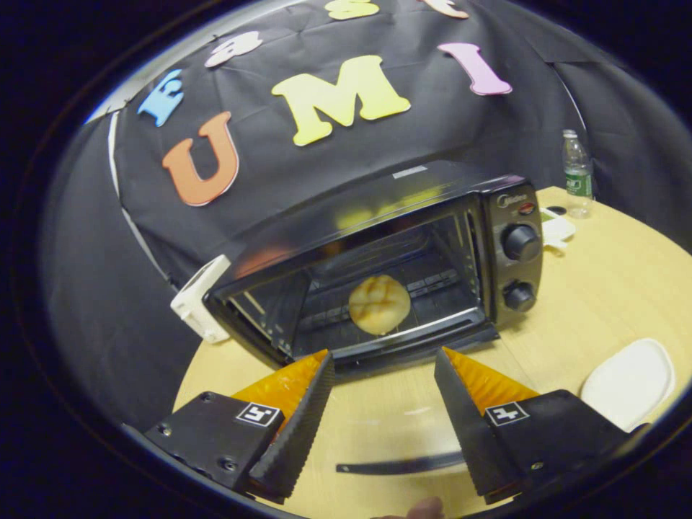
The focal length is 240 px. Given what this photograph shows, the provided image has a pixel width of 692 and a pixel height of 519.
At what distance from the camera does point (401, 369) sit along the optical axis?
0.26 metres

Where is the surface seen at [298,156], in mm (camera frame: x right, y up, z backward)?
(-148, 335, -605)

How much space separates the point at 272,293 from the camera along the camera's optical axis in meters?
0.30

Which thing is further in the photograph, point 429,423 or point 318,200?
point 318,200

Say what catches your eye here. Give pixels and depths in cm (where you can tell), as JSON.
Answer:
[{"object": "oven", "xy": [388, 259], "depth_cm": 43.5}, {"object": "plate", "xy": [630, 382]}, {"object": "bottle", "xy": [577, 173]}, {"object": "bun", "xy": [378, 304], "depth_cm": 28.7}]

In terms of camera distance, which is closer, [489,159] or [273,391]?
[273,391]

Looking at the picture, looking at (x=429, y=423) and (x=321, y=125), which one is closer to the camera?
(x=429, y=423)

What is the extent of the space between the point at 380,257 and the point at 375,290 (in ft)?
0.51

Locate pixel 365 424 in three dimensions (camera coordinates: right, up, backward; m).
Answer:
(0.013, -0.215, -0.203)

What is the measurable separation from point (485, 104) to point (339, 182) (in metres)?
0.56

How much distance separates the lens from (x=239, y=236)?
67.2 centimetres

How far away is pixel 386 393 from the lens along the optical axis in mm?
233

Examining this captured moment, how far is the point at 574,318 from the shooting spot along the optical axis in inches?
6.92

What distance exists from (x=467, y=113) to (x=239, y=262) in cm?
73.6

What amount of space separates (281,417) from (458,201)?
0.19 m

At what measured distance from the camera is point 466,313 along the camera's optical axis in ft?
0.81

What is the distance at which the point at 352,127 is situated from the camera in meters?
0.56

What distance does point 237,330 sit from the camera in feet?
0.74
